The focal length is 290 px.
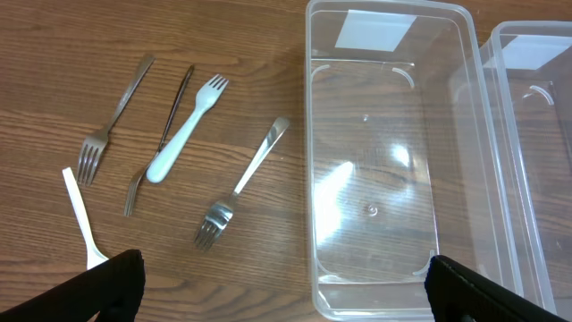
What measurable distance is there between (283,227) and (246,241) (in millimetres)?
46

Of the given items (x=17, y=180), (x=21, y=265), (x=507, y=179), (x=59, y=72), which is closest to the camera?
(x=507, y=179)

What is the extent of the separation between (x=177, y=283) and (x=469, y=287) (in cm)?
31.3

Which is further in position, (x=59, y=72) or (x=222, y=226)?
(x=59, y=72)

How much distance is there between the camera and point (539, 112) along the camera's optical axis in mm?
410

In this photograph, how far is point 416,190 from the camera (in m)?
0.367

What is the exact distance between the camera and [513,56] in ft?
1.216

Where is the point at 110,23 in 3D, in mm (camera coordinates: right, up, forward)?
(-239, 186, 388)

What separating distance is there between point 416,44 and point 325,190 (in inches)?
8.70

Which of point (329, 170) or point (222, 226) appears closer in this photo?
point (222, 226)

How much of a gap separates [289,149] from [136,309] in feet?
0.935

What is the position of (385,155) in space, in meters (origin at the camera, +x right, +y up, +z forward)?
(0.127, 0.008, 0.375)

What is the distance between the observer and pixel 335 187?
14.11 inches

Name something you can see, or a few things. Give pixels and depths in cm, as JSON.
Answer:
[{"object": "metal fork", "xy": [241, 182], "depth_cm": 35.0}, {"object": "light blue plastic fork", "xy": [183, 130], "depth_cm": 35.7}, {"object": "white utensil handle", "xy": [80, 219], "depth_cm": 32.2}]

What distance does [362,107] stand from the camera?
0.388 metres

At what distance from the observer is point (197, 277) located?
32.0 cm

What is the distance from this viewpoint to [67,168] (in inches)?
13.23

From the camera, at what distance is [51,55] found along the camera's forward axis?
37.0 centimetres
